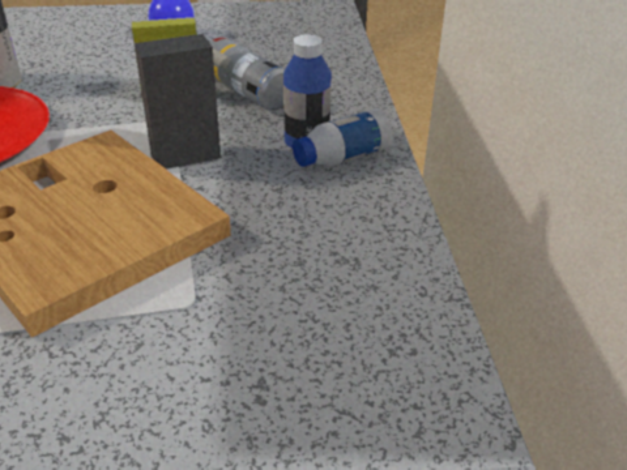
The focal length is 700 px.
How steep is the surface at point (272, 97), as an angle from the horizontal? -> 90°.
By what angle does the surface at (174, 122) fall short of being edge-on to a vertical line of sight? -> 0°.
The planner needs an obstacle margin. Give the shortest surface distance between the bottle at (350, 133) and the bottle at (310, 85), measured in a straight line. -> 0.2 inches.
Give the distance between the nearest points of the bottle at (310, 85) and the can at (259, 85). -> 1.9 inches.
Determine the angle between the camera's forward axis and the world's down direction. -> 52°.
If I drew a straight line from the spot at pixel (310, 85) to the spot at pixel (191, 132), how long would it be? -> 5.3 inches.
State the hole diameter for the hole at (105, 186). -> 0.9 inches.
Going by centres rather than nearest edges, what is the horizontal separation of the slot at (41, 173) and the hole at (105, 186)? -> 2.9 inches.
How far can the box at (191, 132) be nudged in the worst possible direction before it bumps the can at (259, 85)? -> 3.4 inches.
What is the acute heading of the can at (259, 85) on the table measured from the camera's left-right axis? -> 49°.
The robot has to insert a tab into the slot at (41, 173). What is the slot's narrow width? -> 1.1 inches.
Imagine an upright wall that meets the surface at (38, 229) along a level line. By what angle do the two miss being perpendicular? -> 0°.
